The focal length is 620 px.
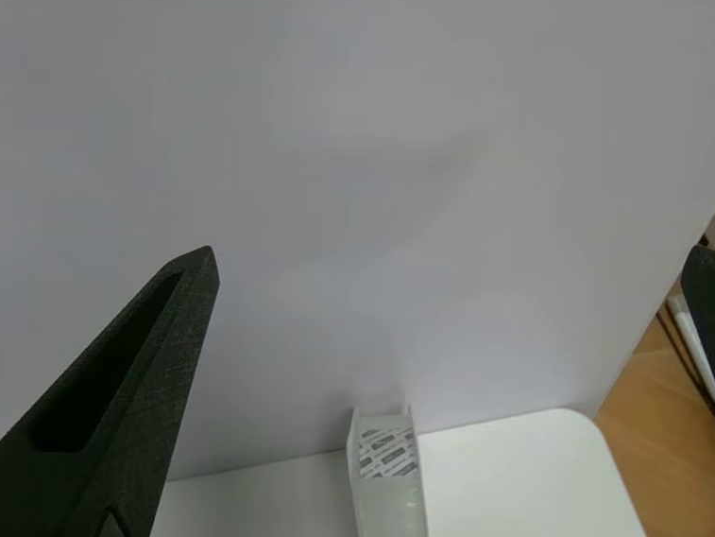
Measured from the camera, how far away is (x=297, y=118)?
0.700 feet

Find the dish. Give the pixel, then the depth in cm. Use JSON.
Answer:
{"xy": [390, 502], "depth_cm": 34.0}

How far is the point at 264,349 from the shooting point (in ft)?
1.057

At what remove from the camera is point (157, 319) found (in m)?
0.104

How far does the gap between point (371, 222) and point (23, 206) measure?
12.9 centimetres

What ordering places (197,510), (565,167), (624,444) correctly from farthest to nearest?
(624,444) > (197,510) > (565,167)

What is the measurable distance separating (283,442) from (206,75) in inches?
10.86

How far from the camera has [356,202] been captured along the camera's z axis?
25.0 cm

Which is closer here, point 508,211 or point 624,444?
point 508,211

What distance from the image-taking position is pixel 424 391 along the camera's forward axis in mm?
390

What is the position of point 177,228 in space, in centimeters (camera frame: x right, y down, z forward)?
(-6.9, -1.5, 24.3)

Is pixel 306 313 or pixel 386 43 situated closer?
pixel 386 43

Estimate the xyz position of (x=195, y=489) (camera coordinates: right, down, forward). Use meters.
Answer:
(-0.110, 0.151, 0.420)

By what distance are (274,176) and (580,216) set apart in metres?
0.145

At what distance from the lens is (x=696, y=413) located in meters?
1.255

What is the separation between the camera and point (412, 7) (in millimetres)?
189

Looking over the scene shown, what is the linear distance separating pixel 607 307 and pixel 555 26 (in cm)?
19.9

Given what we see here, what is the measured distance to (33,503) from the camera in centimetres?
7.1
